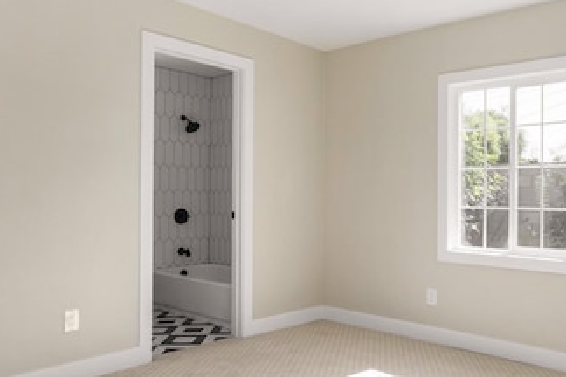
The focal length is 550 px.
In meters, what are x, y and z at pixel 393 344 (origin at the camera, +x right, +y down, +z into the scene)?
(0.85, 1.19, 4.13)

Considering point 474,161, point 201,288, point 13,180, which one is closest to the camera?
point 13,180

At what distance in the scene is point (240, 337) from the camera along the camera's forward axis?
4426 millimetres

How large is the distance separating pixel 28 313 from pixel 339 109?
2.85 meters

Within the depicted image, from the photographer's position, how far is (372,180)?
4.64 m

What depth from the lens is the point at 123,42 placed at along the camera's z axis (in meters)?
3.76

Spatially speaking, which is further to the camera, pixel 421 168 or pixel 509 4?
pixel 421 168

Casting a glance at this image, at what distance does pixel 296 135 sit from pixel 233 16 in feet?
3.72

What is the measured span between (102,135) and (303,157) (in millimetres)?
1817

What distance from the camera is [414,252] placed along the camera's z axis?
170 inches

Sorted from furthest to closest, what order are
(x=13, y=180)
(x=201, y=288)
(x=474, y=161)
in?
(x=201, y=288) → (x=474, y=161) → (x=13, y=180)

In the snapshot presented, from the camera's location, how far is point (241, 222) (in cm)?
451

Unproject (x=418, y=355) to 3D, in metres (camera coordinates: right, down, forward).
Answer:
(0.97, 1.18, 3.84)

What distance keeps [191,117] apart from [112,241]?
293cm

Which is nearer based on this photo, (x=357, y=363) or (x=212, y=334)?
(x=357, y=363)

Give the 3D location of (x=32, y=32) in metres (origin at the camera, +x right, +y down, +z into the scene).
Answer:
(-1.38, -0.88, 3.37)

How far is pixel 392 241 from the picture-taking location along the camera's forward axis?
177 inches

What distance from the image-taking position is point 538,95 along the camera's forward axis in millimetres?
3676

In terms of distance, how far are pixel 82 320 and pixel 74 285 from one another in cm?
22

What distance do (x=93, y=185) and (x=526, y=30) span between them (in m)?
3.03

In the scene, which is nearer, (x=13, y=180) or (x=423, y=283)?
(x=13, y=180)

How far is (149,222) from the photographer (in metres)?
3.88

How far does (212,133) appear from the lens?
662 centimetres
